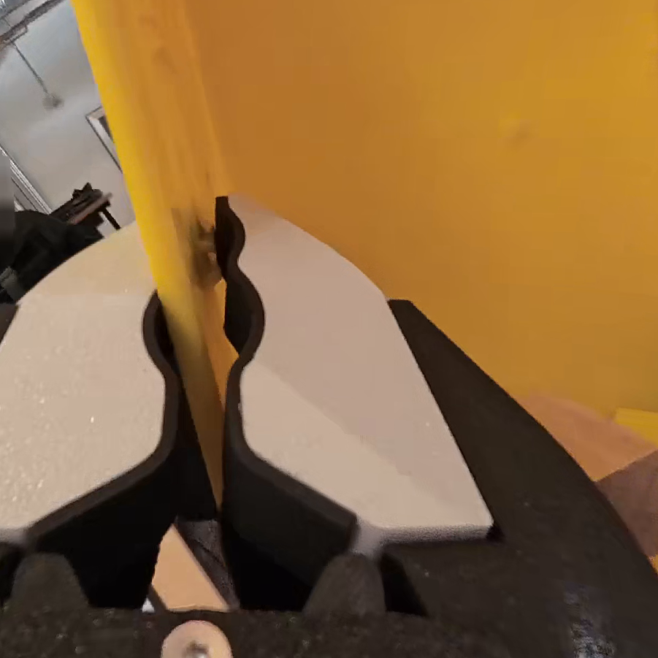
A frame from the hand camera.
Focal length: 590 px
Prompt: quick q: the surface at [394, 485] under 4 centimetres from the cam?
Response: no

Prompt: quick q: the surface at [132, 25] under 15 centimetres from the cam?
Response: yes

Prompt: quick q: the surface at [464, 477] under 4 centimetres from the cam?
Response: no

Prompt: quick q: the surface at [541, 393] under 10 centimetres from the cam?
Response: no

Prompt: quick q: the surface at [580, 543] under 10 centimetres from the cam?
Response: yes

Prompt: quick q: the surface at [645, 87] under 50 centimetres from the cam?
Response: yes

